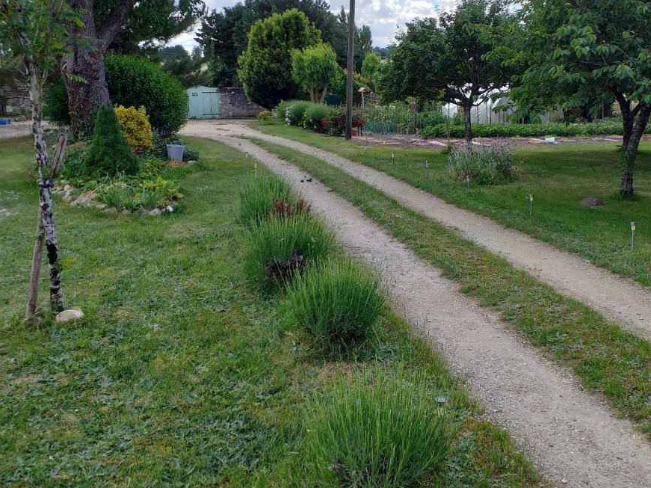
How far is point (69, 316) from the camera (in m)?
5.148
